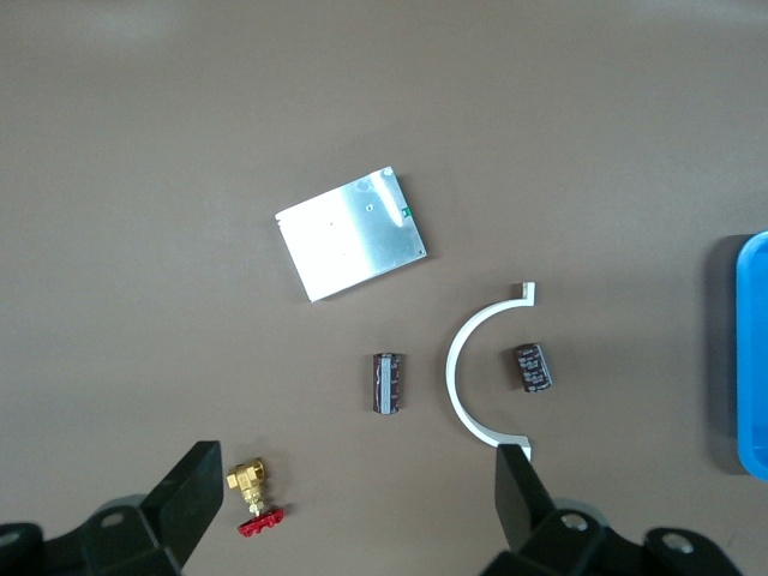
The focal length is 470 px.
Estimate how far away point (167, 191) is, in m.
0.521
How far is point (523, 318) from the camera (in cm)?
51.3
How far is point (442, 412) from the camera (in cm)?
52.4
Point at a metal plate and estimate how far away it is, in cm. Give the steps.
Location: (351, 234)
Edges: (293, 258), (410, 210)
Apparent span = sqrt((410 - 293)^2 + (258 - 210)^2) = 126 px
True span ≈ 13.0 cm
Distance = focal length * true span / apparent span = 470 * 13.0 / 126 = 48.5 cm
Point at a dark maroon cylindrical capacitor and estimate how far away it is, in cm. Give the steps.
Location: (385, 363)
Edges: (387, 353), (387, 413)
Apparent span = 413 - 353 = 60 px
True span ≈ 6.4 cm
Distance = focal length * true span / apparent span = 470 * 6.4 / 60 = 50.1 cm
